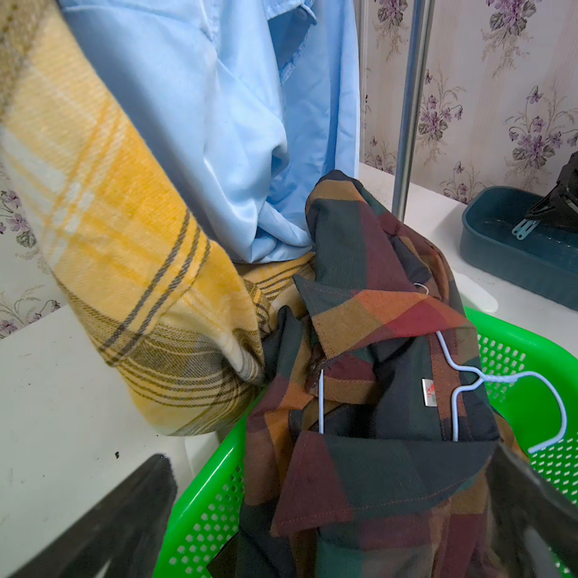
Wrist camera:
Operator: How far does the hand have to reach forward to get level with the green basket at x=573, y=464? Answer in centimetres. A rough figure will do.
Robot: About 11 centimetres
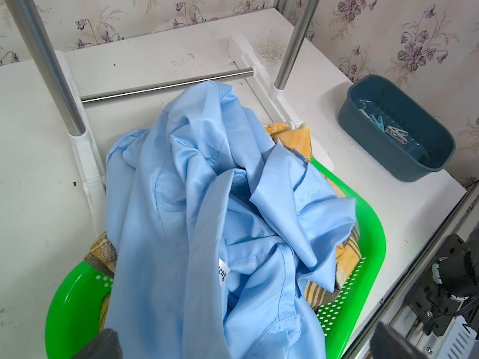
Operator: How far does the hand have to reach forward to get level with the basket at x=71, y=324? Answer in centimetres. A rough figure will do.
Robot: About 11 centimetres
